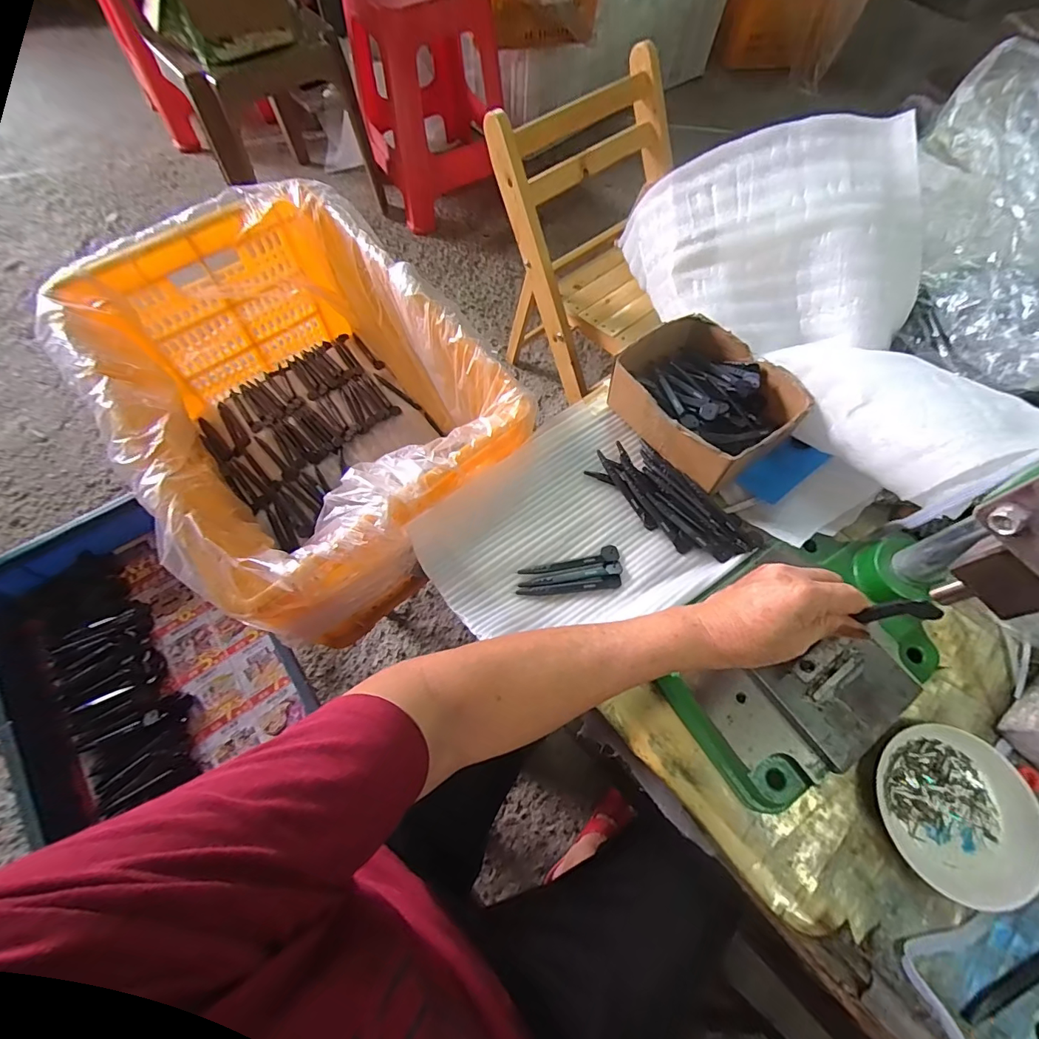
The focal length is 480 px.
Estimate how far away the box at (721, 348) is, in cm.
49.3
